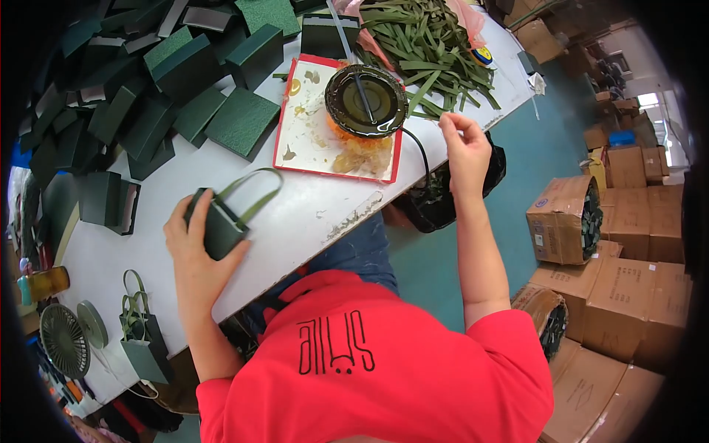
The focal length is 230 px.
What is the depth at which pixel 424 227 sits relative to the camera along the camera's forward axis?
730 millimetres

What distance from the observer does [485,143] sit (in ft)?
0.869

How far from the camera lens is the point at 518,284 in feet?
4.533

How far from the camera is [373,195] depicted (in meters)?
0.367

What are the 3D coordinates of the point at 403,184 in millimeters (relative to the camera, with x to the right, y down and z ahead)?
(85, -65, 380)

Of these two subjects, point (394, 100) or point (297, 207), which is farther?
point (297, 207)

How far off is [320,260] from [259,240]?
212 millimetres

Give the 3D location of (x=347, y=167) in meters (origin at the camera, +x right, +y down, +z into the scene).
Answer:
(-0.009, -0.083, 0.337)

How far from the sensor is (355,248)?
48.6 cm

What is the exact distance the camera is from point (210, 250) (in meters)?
0.244

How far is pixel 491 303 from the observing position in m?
0.306

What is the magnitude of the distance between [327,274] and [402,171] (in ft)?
0.778

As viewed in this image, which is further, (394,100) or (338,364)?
(394,100)

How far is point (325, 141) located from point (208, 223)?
8.36 inches

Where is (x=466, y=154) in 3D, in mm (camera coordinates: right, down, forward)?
(153, -92, 271)

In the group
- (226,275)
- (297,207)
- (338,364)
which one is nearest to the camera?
(338,364)

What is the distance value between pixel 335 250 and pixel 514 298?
1.559 m

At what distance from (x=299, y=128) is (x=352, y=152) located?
0.322 feet

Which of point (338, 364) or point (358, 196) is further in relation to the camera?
point (358, 196)

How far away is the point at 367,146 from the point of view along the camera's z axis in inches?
12.15

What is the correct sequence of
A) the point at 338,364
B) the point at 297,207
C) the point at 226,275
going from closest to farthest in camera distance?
the point at 338,364 < the point at 226,275 < the point at 297,207

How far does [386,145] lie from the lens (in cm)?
33.2

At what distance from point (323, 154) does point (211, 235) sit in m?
0.204
